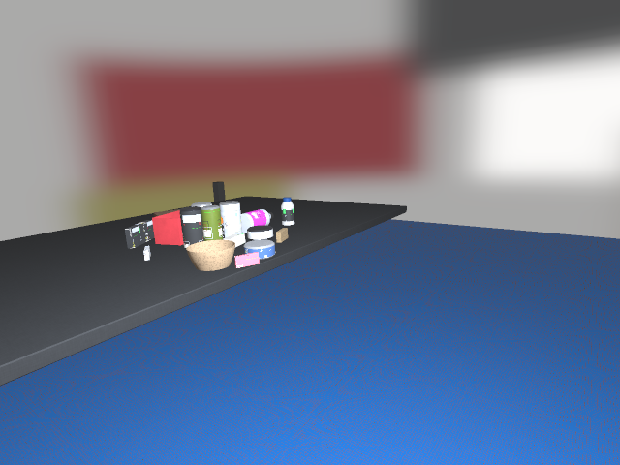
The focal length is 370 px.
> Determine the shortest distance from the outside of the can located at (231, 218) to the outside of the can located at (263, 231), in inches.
0.7
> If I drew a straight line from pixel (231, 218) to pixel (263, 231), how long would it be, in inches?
4.4
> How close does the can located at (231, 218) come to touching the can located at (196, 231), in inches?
2.7
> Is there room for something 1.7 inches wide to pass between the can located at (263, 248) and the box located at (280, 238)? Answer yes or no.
Yes
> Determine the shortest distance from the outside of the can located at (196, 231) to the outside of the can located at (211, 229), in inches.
1.7
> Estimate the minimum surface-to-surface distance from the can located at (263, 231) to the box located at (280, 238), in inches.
1.4
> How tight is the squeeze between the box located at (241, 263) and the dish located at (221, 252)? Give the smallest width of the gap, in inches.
0.5
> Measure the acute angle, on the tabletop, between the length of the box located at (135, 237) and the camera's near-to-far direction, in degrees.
4
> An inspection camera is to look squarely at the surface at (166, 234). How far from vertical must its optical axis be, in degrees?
90
